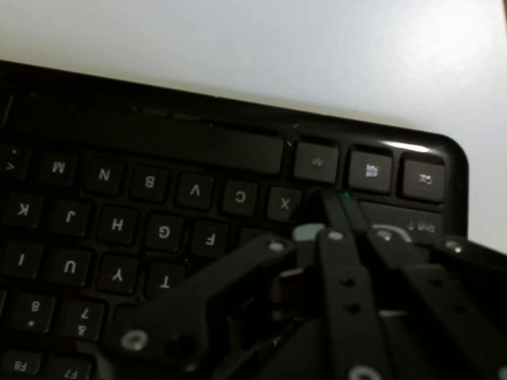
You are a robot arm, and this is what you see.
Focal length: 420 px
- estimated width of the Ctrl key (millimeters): 19
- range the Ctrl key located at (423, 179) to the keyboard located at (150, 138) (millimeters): 118
